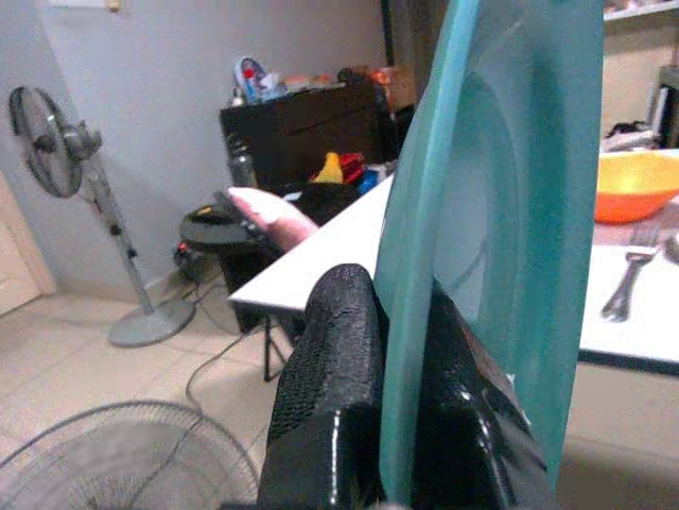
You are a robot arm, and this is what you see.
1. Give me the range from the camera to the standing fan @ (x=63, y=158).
~52in
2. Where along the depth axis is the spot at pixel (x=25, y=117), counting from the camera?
~51in
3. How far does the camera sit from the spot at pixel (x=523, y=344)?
~7in
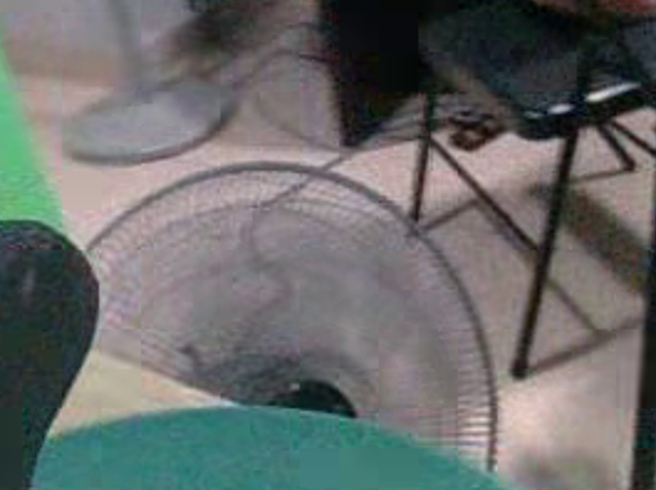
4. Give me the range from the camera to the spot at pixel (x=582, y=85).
~40in
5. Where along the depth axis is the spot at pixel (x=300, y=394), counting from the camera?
~30in
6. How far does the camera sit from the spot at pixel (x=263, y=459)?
~9in
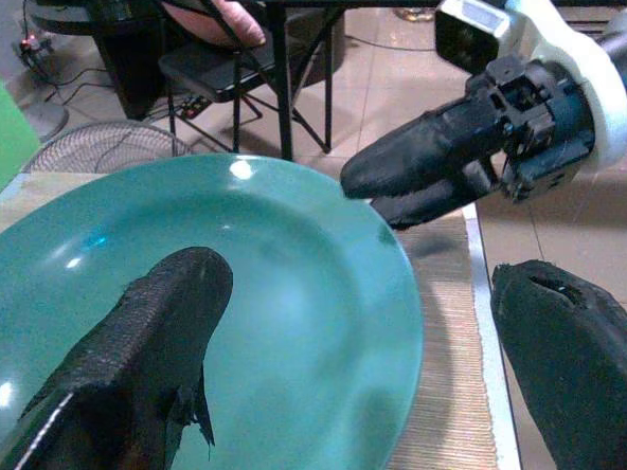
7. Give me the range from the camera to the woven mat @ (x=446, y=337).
~8in
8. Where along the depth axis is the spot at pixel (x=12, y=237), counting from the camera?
~9in
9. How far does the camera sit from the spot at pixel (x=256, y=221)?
~9in
